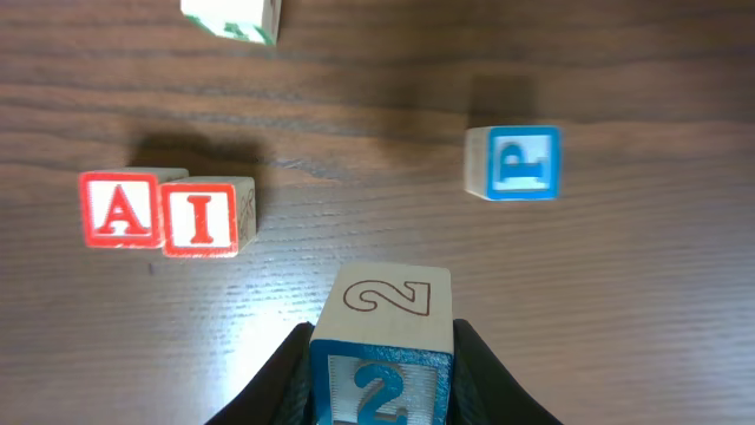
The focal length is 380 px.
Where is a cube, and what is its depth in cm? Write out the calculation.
Location: (119, 193)
Edge pixels: (133, 168), (133, 247)
Apparent span = 247 - 168 = 79 px
Real span ≈ 3.2 cm
Distance = focal length · real span / apparent span = 380 · 3.2 / 79 = 15.4 cm
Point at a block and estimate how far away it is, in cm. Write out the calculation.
Location: (381, 344)
Edge pixels: (310, 344), (452, 344)
Apparent span = 452 - 310 = 142 px
Real span ≈ 2.9 cm
Distance = focal length · real span / apparent span = 380 · 2.9 / 142 = 7.8 cm
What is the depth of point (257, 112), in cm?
17.6
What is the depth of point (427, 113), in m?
0.179
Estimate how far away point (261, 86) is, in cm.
17.4
